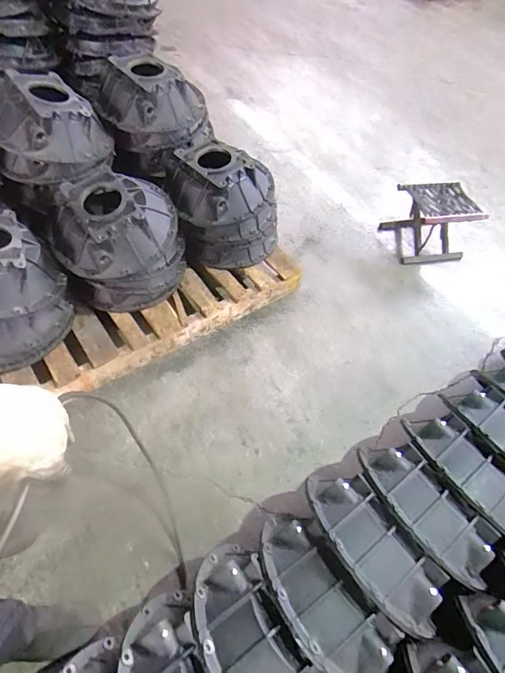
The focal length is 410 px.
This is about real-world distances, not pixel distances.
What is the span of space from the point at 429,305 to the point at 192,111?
1.150m

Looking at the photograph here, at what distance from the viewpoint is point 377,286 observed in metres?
1.649

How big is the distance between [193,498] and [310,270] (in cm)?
98.6

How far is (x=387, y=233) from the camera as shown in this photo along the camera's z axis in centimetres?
180.5

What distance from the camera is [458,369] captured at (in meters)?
1.410

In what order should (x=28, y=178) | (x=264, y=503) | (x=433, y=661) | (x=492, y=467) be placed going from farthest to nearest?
(x=28, y=178) > (x=264, y=503) > (x=492, y=467) > (x=433, y=661)

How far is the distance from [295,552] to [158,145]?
4.357 ft

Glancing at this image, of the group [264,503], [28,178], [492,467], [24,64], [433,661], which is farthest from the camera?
[24,64]

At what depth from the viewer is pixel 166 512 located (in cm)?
110.6

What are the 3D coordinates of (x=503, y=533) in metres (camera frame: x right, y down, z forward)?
(0.542, 0.427, 0.878)

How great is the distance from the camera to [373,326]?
1.522 meters

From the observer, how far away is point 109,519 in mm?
1075

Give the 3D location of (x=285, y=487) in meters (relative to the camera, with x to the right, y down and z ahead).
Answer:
(0.092, 0.424, 1.141)

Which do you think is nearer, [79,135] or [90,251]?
[90,251]

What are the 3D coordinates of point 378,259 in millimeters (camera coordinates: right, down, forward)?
(530, -326, 1713)

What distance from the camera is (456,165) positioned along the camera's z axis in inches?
81.68

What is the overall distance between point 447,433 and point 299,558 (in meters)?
0.471

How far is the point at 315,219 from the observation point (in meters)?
1.865

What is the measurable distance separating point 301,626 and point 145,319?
93.3cm

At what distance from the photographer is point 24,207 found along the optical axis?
1.400 m

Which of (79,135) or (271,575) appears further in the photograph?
(79,135)

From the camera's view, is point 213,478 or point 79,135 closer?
point 213,478

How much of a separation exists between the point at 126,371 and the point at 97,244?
0.396 m
